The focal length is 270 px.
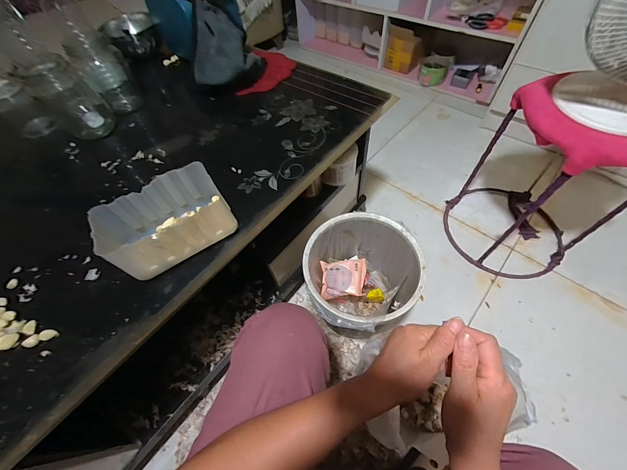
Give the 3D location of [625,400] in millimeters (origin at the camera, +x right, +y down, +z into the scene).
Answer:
(778, 414, 663)

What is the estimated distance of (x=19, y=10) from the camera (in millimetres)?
472

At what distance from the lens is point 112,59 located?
24.44 inches

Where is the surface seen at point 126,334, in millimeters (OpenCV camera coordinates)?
(-250, 134, 356)

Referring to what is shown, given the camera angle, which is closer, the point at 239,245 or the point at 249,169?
the point at 239,245

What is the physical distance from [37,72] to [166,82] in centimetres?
36.9

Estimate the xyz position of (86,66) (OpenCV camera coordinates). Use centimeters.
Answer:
(-49.6, -36.8, 58.1)

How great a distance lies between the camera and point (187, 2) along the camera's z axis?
1.987 feet

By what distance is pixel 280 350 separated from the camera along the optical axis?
306mm

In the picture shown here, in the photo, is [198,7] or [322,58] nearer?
[198,7]

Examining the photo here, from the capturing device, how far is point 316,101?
2.006 ft

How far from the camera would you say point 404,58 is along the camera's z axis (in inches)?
58.61

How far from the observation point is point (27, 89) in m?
0.531

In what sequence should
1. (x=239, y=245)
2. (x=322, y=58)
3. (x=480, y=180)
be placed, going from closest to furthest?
(x=239, y=245), (x=480, y=180), (x=322, y=58)

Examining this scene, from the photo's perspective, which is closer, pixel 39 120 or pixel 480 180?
pixel 39 120

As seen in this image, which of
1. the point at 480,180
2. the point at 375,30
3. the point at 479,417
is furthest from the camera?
the point at 375,30

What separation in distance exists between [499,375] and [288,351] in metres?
0.206

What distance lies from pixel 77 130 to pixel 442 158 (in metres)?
1.226

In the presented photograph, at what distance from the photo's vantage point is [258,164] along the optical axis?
0.512m

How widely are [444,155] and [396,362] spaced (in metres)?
1.114

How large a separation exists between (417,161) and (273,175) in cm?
85.3

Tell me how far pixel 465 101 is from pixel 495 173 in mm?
458

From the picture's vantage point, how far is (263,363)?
30.3cm
